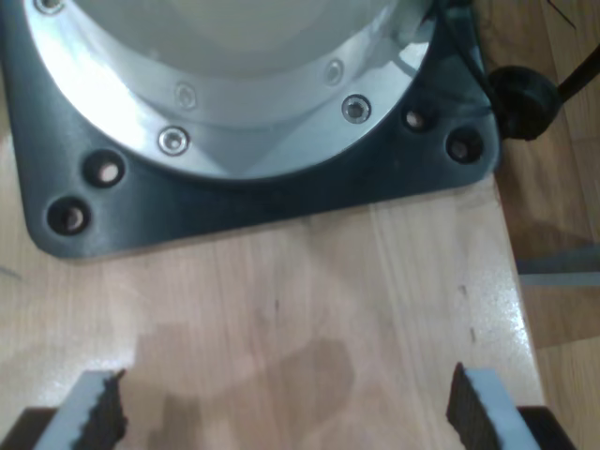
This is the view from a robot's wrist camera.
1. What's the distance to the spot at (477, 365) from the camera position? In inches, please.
4.7 inches
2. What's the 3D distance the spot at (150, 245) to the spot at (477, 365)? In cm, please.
10.1 centimetres
